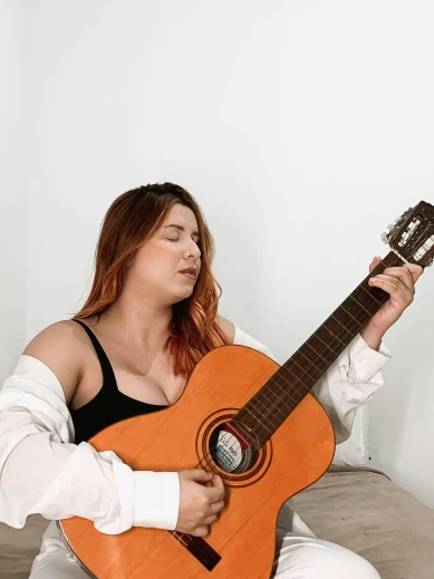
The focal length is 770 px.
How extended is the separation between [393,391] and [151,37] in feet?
5.49

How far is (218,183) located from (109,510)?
1.92 m

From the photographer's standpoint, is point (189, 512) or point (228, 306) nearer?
point (189, 512)

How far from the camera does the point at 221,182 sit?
301cm

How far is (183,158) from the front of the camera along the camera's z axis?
9.87 feet

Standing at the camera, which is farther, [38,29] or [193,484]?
[38,29]

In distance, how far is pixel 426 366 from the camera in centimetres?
302

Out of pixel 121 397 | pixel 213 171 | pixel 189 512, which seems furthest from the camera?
pixel 213 171

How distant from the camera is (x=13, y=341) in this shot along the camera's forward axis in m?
2.87

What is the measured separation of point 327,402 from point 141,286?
47 centimetres

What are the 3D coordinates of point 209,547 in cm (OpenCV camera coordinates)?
(-1, 44, 132)

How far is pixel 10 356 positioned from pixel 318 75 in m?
1.59

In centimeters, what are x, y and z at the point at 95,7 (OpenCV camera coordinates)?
(-47, -110, 301)

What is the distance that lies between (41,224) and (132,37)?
81cm

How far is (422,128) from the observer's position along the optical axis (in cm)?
301

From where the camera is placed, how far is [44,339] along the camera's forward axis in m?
1.47

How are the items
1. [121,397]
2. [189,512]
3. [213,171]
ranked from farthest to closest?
[213,171]
[121,397]
[189,512]

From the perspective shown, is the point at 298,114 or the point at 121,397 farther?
the point at 298,114

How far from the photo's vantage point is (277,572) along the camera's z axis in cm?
139

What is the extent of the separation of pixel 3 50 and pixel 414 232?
1738mm

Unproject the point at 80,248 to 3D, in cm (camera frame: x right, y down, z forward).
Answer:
(-54, -16, 303)

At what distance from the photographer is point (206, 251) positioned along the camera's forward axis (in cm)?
175

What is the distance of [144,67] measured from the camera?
301cm
